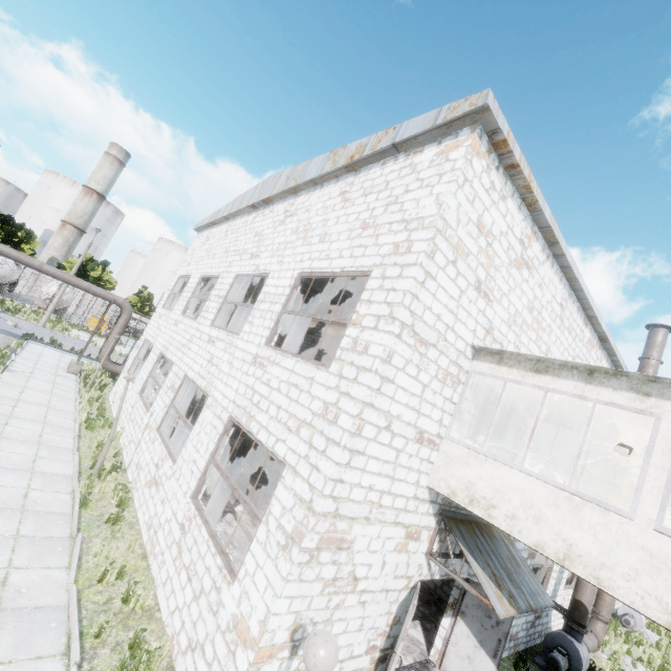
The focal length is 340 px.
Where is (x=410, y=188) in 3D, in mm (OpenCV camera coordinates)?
(1534, -3013, 6863)

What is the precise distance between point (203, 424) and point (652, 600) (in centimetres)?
895

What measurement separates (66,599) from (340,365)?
6643 millimetres

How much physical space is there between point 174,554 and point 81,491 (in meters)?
4.30

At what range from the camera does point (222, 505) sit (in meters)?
11.4

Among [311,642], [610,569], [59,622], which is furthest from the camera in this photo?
[59,622]

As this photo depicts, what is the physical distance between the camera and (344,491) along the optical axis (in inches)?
212

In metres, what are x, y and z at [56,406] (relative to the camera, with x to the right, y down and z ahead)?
(-12.13, 3.07, 14.57)

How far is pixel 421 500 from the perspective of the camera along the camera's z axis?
674cm

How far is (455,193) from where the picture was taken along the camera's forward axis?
239 inches

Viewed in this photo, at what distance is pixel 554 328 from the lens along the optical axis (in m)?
9.55

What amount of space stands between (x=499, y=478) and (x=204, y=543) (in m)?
5.80

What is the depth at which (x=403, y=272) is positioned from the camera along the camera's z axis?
5949mm

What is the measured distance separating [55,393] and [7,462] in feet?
26.0

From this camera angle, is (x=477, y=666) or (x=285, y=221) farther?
(x=285, y=221)

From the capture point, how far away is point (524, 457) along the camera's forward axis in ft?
18.9

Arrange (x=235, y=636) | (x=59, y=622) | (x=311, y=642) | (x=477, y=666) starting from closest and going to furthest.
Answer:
(x=311, y=642), (x=235, y=636), (x=59, y=622), (x=477, y=666)

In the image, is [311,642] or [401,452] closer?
[311,642]

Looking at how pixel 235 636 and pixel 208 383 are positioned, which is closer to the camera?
pixel 235 636

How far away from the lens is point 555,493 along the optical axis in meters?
5.26

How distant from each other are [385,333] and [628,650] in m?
20.0

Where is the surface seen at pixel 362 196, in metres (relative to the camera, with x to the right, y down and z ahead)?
(0.65, -3.36, 8.12)

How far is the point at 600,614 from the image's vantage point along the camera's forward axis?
1386cm
